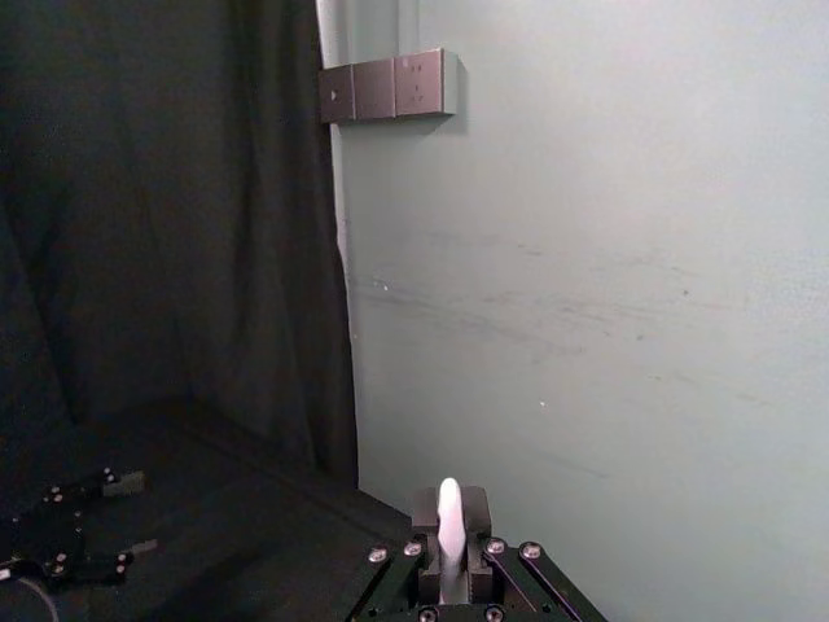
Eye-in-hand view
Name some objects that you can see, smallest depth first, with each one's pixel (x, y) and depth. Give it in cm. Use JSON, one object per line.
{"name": "metal electrical socket box", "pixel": [425, 83], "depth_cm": 74.5}
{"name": "black curtain", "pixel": [167, 223], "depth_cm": 83.5}

